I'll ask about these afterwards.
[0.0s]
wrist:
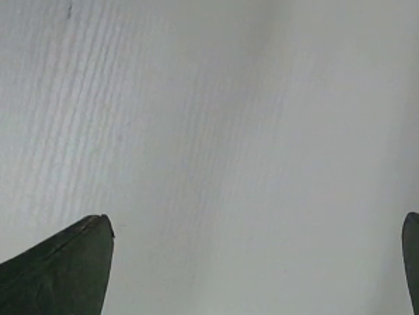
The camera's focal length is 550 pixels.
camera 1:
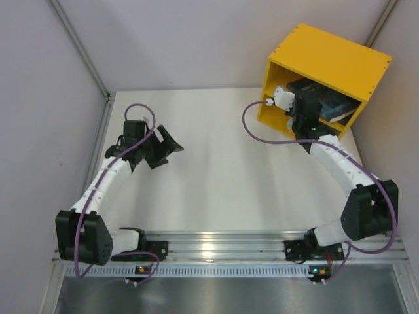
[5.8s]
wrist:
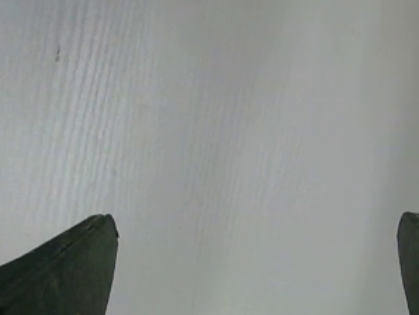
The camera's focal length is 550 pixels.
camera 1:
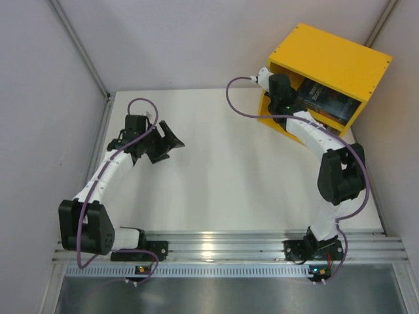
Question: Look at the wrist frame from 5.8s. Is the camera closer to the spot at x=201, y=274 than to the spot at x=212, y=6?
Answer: No.

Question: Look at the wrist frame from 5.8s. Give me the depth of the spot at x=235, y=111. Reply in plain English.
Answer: Its depth is about 12.4 inches.

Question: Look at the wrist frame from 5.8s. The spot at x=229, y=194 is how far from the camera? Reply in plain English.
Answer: Somewhere near 13.1 inches.

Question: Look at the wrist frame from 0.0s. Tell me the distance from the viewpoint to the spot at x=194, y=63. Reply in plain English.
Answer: I'd estimate 11.4 inches.

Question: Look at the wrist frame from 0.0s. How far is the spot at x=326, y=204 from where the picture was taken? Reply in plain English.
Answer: That's 15.4 inches.

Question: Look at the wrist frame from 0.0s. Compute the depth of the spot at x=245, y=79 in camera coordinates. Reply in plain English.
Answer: Its depth is about 12.3 inches.

